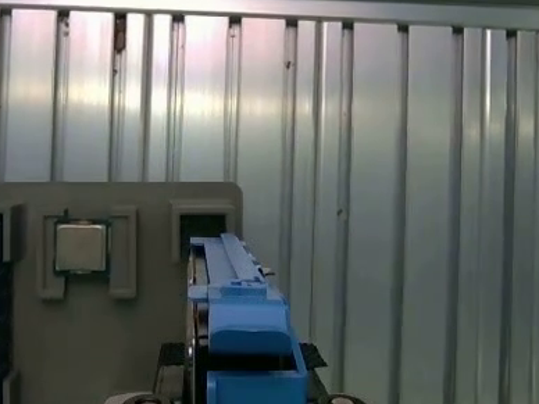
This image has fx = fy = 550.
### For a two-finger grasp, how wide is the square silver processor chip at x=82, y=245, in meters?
0.032m.

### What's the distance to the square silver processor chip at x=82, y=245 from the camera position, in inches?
14.1in.

